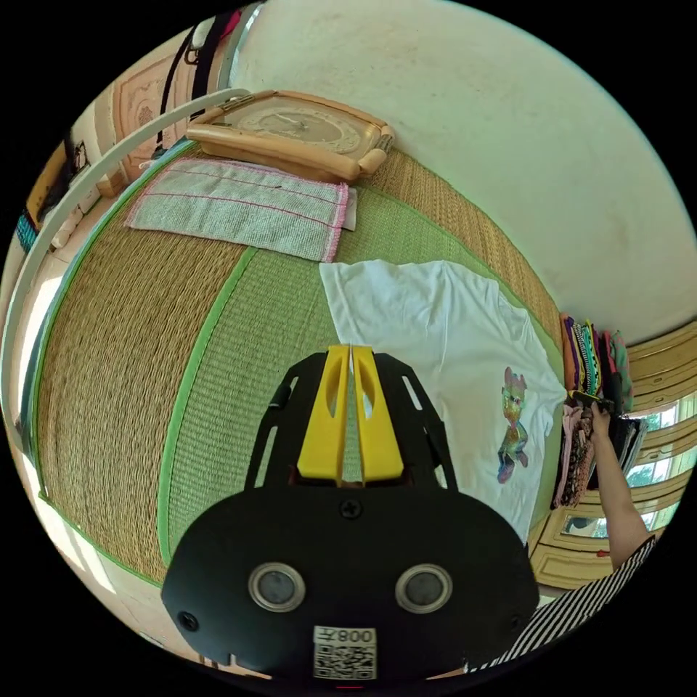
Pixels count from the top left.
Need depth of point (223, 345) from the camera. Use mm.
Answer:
about 198mm
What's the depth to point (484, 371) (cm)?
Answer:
about 35.2cm
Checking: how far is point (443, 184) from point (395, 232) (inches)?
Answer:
about 14.6in
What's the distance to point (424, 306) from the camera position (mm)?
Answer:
about 313mm
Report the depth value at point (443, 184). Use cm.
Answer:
about 44.4cm
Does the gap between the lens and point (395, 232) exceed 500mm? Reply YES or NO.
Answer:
NO
